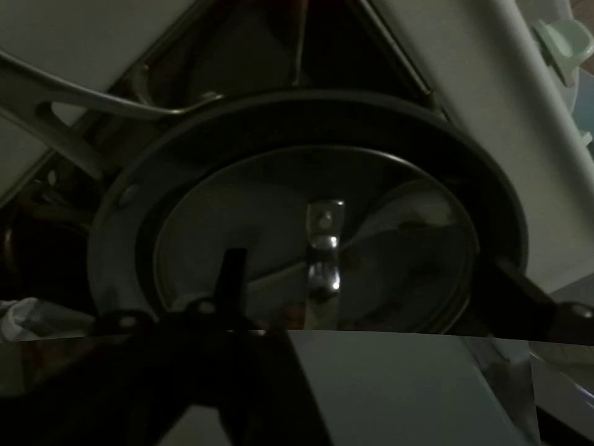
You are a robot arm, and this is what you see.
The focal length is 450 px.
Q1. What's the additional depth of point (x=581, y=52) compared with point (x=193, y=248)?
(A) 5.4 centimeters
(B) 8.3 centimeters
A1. (A)

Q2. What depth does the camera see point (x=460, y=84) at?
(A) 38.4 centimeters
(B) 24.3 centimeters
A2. (B)

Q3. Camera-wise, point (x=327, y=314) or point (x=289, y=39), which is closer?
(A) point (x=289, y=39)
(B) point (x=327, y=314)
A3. (B)

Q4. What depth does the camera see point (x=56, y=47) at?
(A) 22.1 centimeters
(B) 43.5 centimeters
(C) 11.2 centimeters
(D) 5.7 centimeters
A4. (A)

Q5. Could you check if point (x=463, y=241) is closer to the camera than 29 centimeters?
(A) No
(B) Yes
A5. (B)

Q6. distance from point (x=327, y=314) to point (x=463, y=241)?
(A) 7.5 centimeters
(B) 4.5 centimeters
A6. (A)

